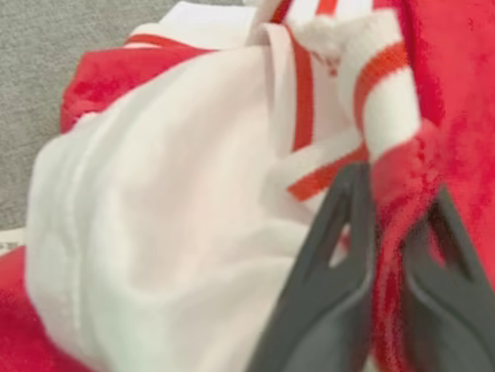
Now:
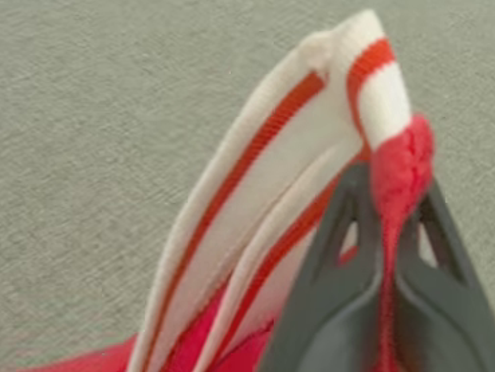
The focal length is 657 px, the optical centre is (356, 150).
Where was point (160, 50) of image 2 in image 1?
out of view
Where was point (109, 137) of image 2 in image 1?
out of view
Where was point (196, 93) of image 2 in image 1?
out of view
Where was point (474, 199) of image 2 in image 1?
out of view
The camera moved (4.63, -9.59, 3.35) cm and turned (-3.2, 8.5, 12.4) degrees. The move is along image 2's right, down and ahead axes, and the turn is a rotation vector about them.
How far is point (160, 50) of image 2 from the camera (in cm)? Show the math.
Same point in image 1: out of view, so can't triangulate
Depth ~ 31.6 cm
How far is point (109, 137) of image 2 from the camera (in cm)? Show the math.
Same point in image 1: out of view, so can't triangulate
Depth ~ 26.6 cm
